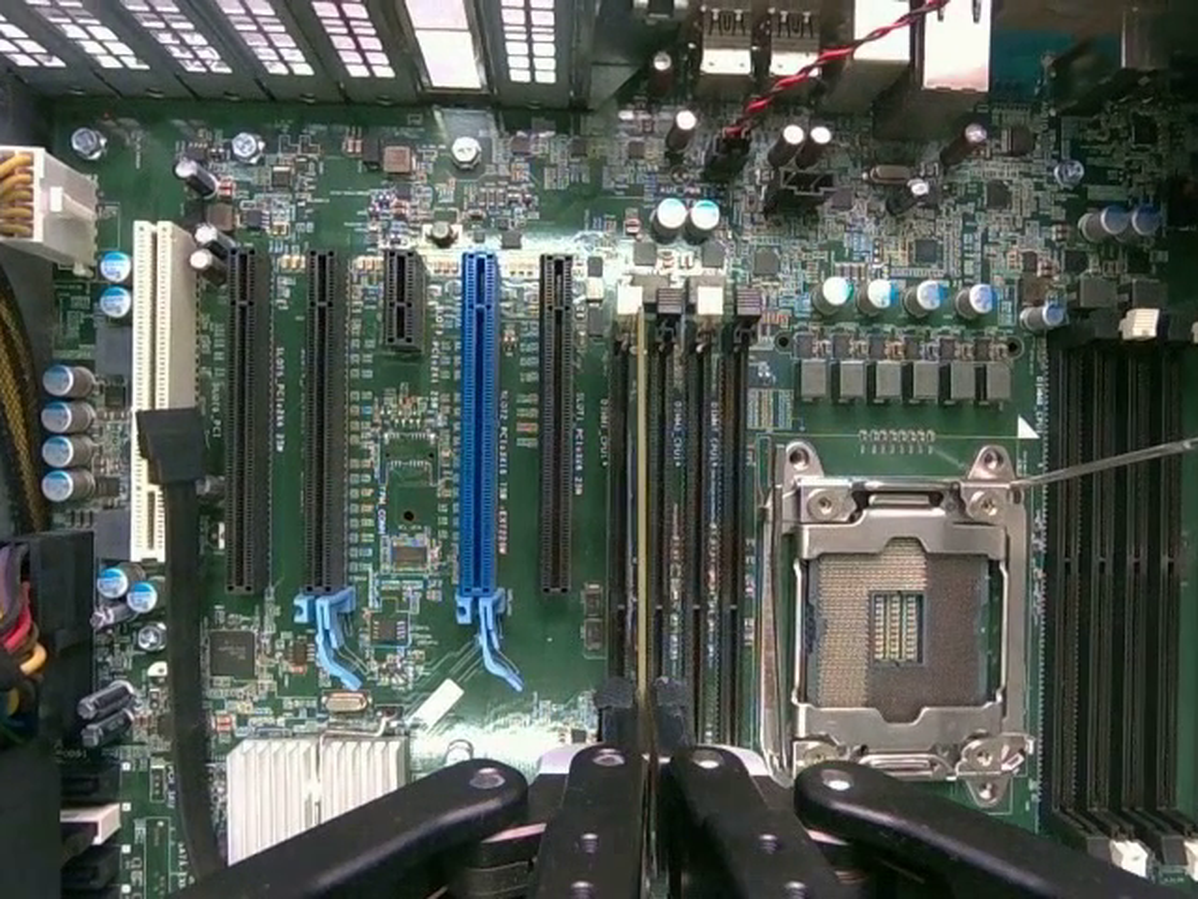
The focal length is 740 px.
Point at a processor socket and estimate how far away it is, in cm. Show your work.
Position in the image: (899, 628)
Edge pixels: (759, 621), (1024, 627)
Size in pixels = √((1024 - 759)² + (627 - 621)²) = 265 px
Physical size ≈ 7.7 cm
Distance = focal length × physical size / size in pixels = 740 × 7.7 / 265 = 21.5 cm
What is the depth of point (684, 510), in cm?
20.2
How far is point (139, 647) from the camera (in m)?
0.197
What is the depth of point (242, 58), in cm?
17.8
